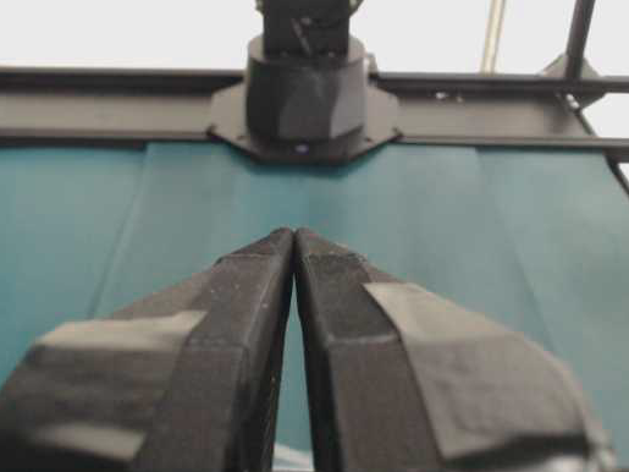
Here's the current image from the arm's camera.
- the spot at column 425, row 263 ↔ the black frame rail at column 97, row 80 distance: 518 mm
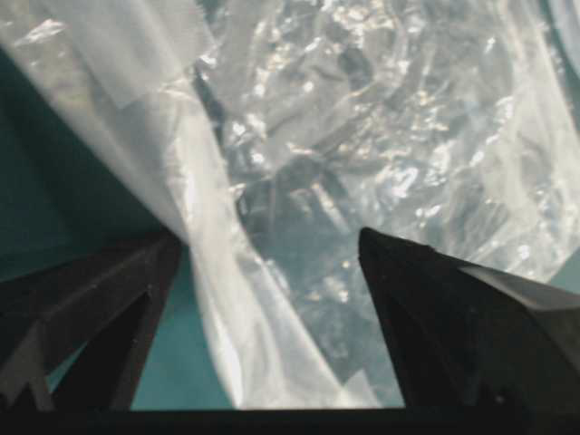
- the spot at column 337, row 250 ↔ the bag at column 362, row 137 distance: 40 mm
